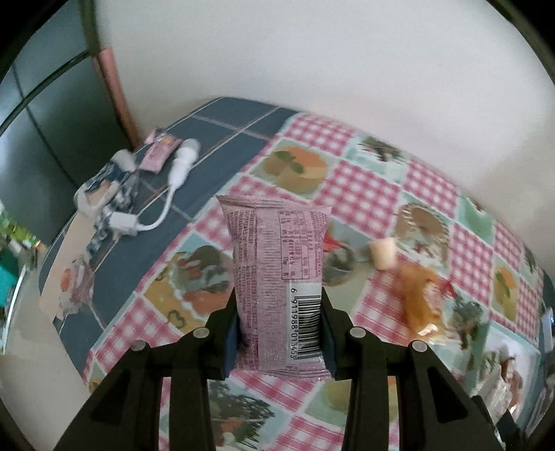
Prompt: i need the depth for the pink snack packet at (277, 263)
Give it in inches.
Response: It's roughly 3.7in from the lens.

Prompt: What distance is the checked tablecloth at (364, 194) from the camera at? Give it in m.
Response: Somewhere near 0.322m.

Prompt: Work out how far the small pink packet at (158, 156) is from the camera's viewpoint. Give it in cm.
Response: 34.6cm or so.

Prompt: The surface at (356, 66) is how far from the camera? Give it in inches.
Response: It's 11.9in away.

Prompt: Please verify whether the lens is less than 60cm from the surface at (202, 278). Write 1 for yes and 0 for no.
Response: 1

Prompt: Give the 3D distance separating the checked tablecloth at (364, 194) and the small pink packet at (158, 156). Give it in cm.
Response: They're about 38.4cm apart.

